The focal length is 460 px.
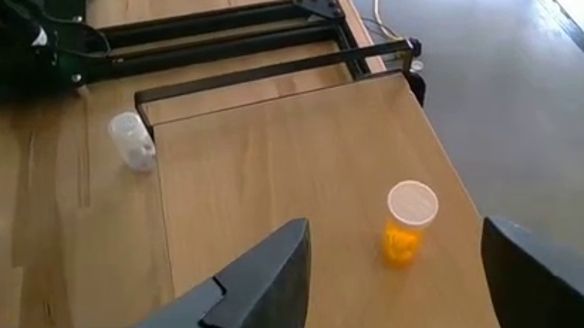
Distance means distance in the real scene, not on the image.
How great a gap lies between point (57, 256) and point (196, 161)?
0.214 metres

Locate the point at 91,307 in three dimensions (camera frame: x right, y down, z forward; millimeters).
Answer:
(-171, 124, 427)

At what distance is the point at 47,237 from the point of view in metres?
0.468

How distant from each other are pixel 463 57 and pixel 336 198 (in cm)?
164.6

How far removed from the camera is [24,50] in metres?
0.544

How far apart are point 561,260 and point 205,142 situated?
0.938 feet

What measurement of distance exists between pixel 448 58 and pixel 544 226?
759 mm

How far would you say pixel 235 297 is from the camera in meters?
0.069

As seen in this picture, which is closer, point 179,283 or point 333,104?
point 179,283

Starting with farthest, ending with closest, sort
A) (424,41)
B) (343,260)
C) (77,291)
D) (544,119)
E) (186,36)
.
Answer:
1. (424,41)
2. (544,119)
3. (186,36)
4. (77,291)
5. (343,260)

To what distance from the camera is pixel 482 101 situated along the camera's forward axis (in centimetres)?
161.6

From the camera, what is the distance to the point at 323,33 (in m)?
0.595

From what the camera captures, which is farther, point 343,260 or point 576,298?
point 343,260

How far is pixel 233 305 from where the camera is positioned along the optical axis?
6.6 centimetres

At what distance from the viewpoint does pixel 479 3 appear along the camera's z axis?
75.91 inches

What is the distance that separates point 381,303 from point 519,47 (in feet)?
5.990

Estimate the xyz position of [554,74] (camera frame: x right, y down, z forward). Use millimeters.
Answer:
(1034, -354, 1674)

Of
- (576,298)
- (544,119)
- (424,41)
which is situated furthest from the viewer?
(424,41)

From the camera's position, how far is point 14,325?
423mm

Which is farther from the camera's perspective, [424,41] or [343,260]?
[424,41]

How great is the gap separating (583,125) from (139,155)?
1.594m

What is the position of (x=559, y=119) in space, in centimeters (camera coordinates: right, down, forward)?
(97.2, -16.1, 155.0)

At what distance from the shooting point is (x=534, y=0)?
1.927 metres
